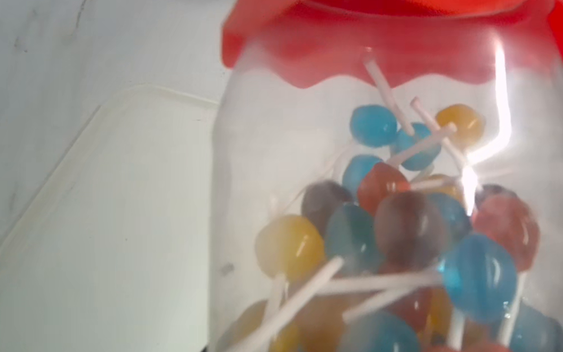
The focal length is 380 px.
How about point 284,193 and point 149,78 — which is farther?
point 149,78

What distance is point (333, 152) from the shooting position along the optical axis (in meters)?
0.071

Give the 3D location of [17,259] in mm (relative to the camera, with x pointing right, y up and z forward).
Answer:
(-177, -51, 342)

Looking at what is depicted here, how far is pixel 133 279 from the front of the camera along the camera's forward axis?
0.333 meters

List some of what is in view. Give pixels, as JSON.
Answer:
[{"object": "candies", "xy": [412, 251]}]

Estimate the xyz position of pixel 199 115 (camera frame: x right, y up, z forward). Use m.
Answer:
(-0.072, 0.055, 0.391)

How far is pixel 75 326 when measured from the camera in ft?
1.059

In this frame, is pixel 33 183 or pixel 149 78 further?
pixel 149 78

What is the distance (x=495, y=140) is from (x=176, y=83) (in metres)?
0.382

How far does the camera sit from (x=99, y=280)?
0.333 meters

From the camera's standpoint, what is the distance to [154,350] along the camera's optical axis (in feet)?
1.030

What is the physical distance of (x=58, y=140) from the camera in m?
0.384

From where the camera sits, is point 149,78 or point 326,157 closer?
point 326,157

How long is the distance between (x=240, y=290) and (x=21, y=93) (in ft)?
1.331

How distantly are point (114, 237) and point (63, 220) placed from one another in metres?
0.040

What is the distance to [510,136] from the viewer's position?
57 millimetres

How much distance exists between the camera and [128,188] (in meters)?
0.362

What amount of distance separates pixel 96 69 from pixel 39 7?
9.4cm
